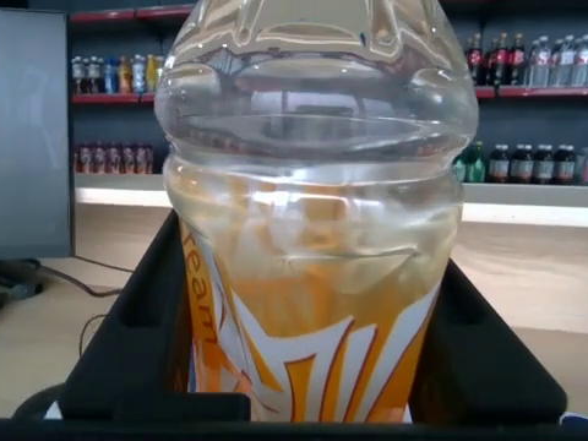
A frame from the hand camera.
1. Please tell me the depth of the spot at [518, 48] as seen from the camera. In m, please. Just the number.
1.701
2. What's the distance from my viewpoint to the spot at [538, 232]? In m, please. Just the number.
0.492
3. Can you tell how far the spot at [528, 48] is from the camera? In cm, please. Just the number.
172.2
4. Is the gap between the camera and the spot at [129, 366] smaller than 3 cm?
no
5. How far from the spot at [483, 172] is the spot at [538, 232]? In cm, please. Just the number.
148.0
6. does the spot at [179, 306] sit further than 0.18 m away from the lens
no
